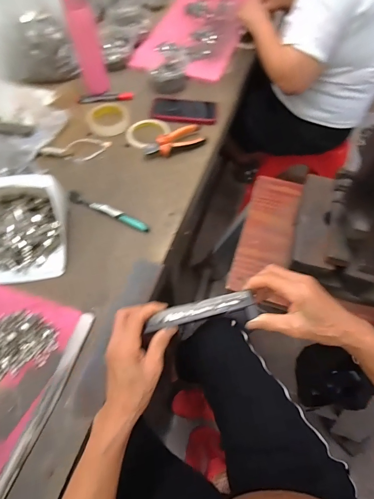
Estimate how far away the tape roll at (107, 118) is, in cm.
71.8
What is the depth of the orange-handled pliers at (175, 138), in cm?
67.5
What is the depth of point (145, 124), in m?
0.684
